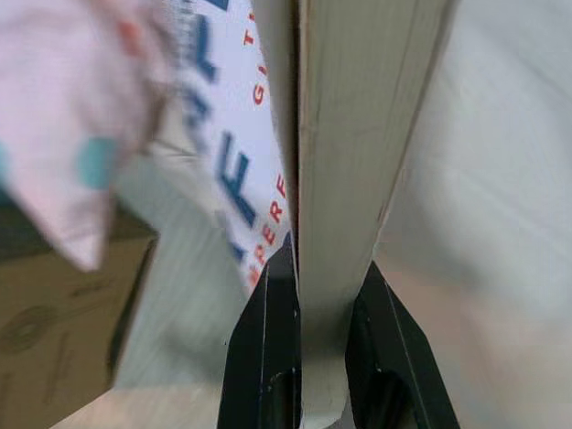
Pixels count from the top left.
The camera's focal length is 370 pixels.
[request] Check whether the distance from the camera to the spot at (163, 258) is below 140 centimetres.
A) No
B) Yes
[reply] B
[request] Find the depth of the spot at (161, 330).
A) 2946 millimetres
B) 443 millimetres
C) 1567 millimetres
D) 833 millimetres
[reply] D
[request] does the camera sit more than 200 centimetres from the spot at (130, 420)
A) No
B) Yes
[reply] A
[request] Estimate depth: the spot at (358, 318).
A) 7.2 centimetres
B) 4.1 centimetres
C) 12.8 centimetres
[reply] A
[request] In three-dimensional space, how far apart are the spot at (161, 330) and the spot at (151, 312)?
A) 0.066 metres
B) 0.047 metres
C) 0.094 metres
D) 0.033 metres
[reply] B
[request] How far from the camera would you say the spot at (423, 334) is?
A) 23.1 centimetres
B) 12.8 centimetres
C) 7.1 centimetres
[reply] C
